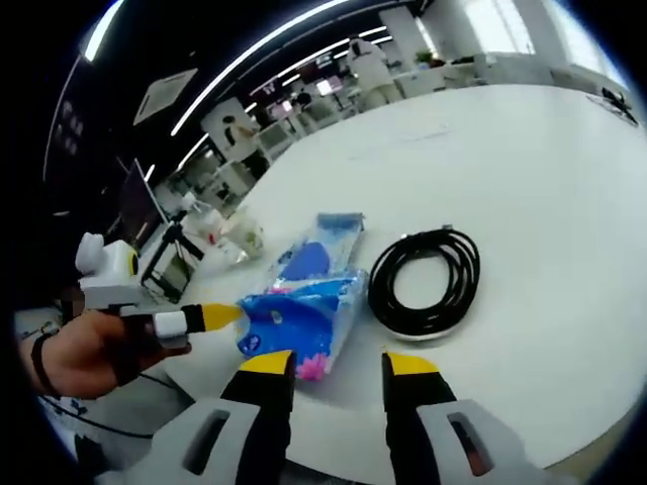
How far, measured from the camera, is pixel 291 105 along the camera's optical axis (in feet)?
9.159

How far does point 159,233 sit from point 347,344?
25.12 inches

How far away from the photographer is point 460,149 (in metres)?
0.321

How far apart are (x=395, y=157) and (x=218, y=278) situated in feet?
1.519

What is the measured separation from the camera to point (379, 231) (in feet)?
0.917

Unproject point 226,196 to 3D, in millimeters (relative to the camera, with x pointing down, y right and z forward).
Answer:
(-1110, -2130, 3809)

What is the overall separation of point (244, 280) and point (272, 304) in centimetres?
21.9

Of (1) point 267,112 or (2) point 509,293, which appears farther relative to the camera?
(1) point 267,112

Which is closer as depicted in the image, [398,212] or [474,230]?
[474,230]

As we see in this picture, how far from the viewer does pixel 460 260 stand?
0.583 ft

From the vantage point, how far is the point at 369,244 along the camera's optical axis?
274 mm

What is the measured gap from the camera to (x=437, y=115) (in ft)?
1.589

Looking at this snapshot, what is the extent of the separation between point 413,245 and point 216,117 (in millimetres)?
4730

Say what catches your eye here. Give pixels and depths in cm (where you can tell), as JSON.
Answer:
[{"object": "coiled black cable", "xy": [430, 283]}, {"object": "packet", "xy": [298, 318], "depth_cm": 16.4}, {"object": "flat pack", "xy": [318, 243], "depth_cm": 30.6}]

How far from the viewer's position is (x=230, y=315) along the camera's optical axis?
19.1cm

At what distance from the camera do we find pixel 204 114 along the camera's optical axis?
122.74 inches

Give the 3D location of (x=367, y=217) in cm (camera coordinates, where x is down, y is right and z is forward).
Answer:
(-5.1, 5.1, 31.3)

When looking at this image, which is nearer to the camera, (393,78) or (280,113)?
(393,78)
